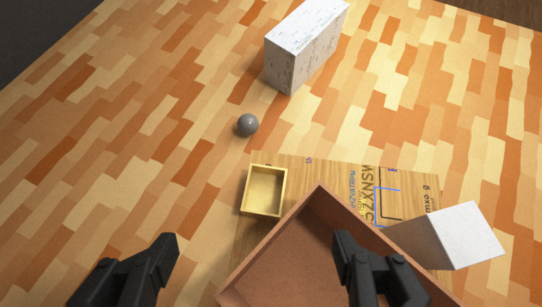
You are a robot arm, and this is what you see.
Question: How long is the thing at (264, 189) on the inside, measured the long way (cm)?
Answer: 7.5 cm.

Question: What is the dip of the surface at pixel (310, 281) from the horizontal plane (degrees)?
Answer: 0°.

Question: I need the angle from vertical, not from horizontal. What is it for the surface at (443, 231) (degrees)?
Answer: 90°.

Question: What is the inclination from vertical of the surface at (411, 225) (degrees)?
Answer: 0°.

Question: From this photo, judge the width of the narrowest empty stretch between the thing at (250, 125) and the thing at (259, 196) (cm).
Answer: 6.4 cm.

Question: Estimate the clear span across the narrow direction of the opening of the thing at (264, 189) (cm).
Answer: 5.7 cm.

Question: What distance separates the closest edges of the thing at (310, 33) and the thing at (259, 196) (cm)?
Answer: 17.4 cm.

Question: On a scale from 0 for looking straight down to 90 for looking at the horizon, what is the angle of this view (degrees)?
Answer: 24°.

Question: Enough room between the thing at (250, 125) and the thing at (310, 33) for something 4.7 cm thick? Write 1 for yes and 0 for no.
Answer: 1

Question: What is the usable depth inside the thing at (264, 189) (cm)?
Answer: 3.4 cm.

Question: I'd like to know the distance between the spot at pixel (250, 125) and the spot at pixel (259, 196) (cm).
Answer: 12.8 cm.

